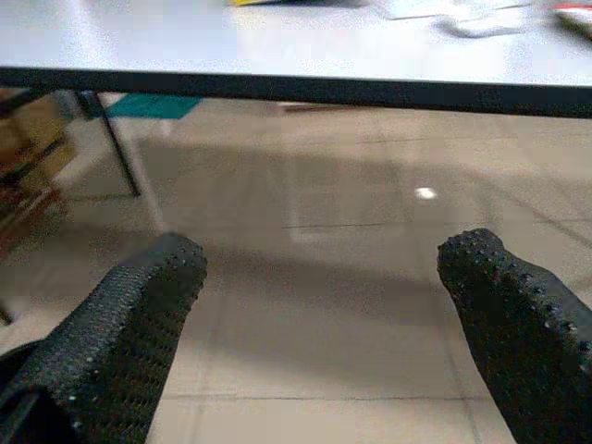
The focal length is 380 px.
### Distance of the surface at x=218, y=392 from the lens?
Around 32.3in

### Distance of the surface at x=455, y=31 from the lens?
Around 13.8in

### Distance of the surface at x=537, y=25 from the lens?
Around 13.5in

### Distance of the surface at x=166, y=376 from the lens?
Around 3.1in

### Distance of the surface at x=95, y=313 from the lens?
Around 2.5in

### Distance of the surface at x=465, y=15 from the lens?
Around 14.9in

